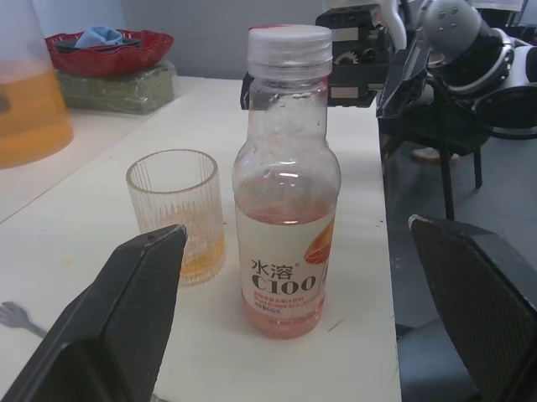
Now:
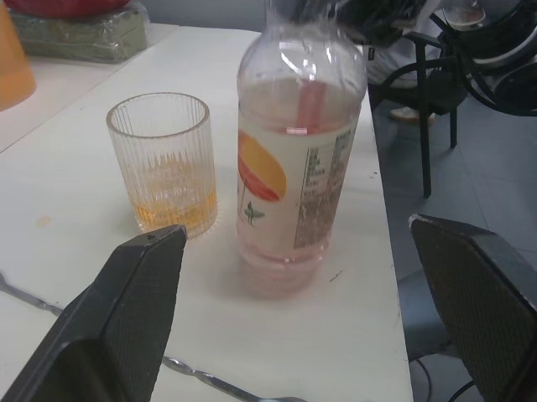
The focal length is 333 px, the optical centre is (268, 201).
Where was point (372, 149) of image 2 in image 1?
[378, 197]
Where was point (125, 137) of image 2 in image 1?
[141, 192]
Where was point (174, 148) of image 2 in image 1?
[184, 201]
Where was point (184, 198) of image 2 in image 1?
[192, 246]
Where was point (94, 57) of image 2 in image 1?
[125, 109]
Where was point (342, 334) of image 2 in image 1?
[337, 385]
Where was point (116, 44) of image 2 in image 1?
[145, 98]
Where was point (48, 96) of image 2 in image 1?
[82, 145]
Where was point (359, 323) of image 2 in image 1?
[354, 374]
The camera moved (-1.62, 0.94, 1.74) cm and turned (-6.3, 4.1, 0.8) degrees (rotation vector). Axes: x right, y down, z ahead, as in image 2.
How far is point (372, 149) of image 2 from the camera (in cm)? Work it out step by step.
In image 1: (378, 197)
Lens distortion: small
Corrected for the turn = (378, 197) rotated by (6.3, -4.1, -0.8) degrees = (353, 159)
Disparity in x = 353 - 372 = -19 px
Pixels from centre = 353 - 268 = 85 px
Depth = (focal length * move right - pixels from centre * move ahead) / disparity = (333 * (-1.62) - 85 * 1.74) / (-19) = (-539.46 - 147.9) / (-19) = -687.36 / (-19) = 36.2 cm
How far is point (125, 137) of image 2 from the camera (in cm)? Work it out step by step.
In image 1: (141, 192)
Lens distortion: small
Corrected for the turn = (141, 192) rotated by (6.3, -4.1, -0.8) degrees = (111, 156)
Disparity in y = 156 - 137 = 19 px
Pixels from centre = 156 - 201 = -45 px
Depth = (focal length * move down - pixels from centre * move ahead) / disparity = (333 * 0.94 - (-45) * 1.74) / 19 = (313.02 - (-78.3)) / 19 = 391.32 / 19 = 20.6 cm
